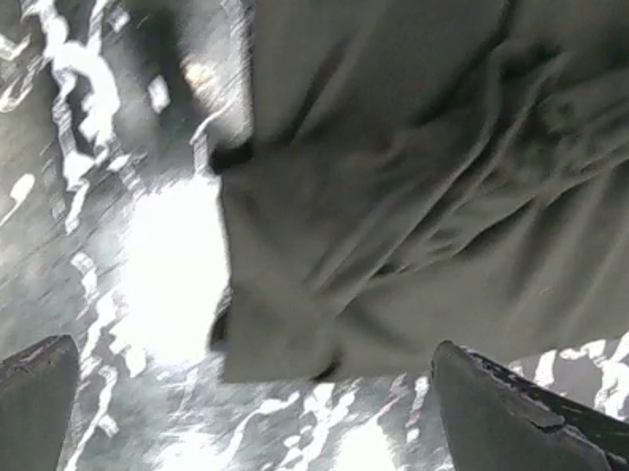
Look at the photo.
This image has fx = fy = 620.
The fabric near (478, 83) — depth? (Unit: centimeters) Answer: 23.7
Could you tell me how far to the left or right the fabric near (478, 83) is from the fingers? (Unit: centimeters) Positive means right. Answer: +8.3
